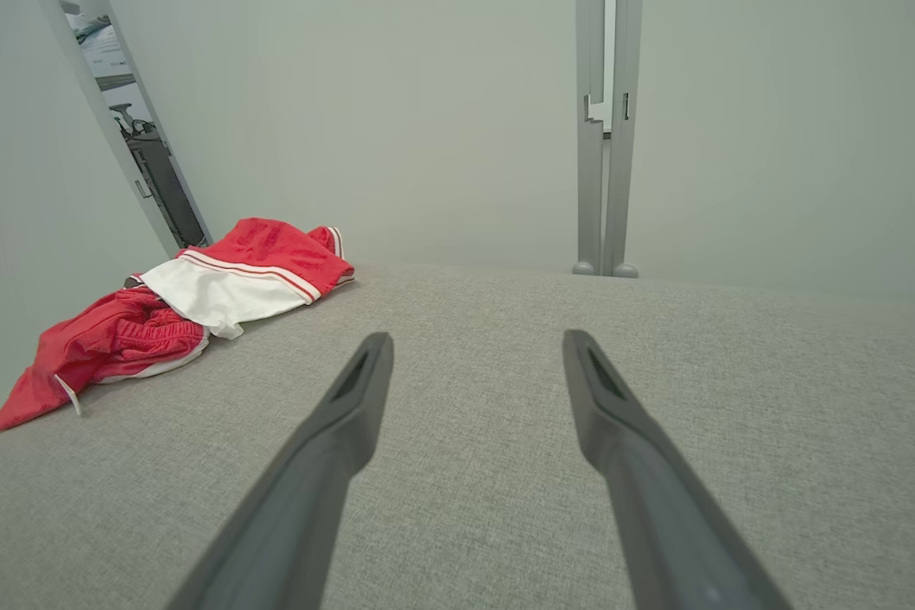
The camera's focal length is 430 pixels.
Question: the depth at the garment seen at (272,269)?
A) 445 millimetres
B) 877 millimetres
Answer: A

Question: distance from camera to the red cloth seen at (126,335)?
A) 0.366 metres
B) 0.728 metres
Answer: A

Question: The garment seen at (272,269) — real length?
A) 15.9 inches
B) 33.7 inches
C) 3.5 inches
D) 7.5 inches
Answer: D

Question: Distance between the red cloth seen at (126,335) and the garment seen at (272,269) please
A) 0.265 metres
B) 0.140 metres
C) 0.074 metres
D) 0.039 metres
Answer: B

